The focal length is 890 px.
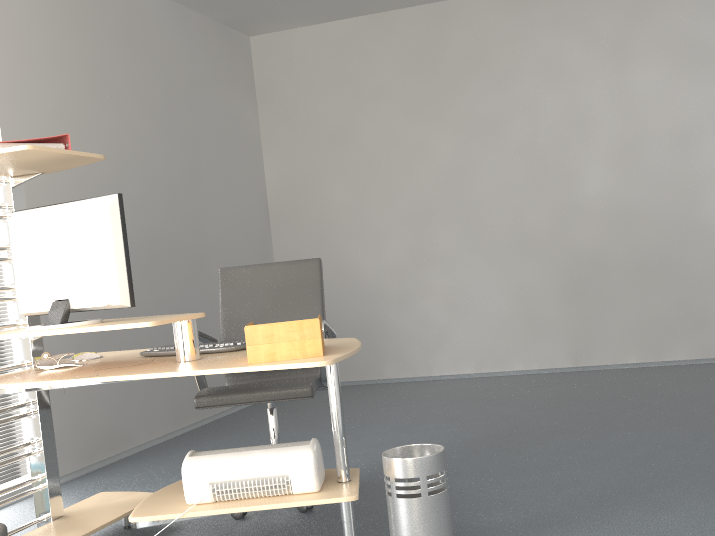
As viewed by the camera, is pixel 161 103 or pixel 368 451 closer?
pixel 368 451

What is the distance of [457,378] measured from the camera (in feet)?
23.2

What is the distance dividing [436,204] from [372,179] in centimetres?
58

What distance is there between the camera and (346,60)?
7323 millimetres

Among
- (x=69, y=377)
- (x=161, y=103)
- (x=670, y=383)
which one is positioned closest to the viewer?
(x=69, y=377)

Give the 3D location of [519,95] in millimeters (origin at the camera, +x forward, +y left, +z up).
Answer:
(6861, -1258, 1337)

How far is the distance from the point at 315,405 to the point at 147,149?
215cm

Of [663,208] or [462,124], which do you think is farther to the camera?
[462,124]

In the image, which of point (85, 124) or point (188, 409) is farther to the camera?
point (188, 409)

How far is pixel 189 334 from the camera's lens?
3008 millimetres

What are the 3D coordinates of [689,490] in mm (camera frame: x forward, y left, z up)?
(3317, -1278, -857)

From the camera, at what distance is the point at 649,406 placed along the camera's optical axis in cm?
504

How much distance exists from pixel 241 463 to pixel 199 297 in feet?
12.0

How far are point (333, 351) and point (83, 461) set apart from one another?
9.03 feet

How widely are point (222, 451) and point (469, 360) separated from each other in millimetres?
4366

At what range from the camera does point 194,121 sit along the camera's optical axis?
6.57 m

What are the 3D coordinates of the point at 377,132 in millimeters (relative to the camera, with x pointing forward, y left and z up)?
(7255, -166, 1100)

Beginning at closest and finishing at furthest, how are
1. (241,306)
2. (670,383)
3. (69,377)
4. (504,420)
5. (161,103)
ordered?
(69,377)
(241,306)
(504,420)
(670,383)
(161,103)

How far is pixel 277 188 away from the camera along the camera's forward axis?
7.57 meters

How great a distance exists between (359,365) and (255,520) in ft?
12.5

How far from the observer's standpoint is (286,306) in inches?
161

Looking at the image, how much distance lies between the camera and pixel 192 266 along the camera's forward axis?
633 centimetres

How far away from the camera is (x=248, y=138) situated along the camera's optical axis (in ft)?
24.2
